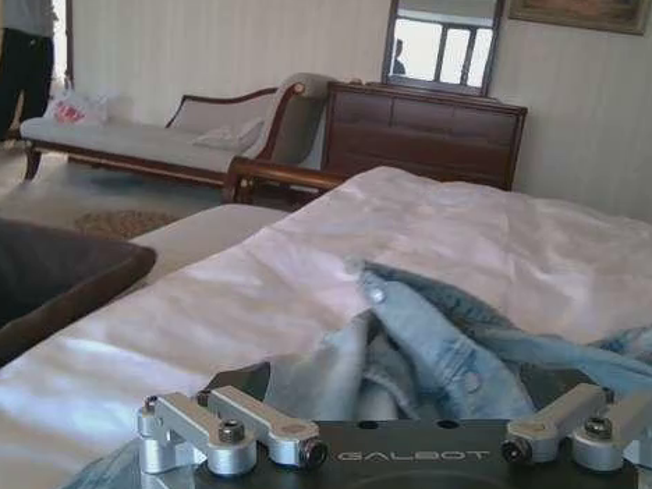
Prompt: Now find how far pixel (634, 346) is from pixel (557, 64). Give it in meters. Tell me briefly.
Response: approx 3.25 m

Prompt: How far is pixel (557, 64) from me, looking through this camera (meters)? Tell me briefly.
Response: 3.39 m.

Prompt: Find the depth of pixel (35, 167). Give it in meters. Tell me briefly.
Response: I'd estimate 3.82 m.

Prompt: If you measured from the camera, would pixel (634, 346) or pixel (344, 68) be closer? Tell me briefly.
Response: pixel (634, 346)

